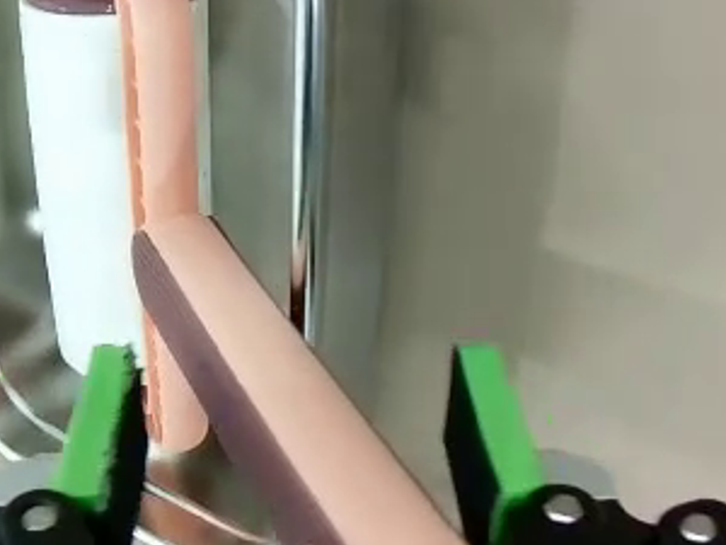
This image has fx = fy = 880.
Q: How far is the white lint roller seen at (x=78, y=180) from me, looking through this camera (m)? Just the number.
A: 0.192
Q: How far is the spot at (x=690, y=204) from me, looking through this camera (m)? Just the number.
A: 0.177
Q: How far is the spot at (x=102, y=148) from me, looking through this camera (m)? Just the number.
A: 0.185
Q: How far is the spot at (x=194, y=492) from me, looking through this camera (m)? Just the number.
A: 0.242
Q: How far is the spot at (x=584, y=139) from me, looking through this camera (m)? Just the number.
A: 0.182
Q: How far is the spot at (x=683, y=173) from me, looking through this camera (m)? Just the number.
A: 0.174
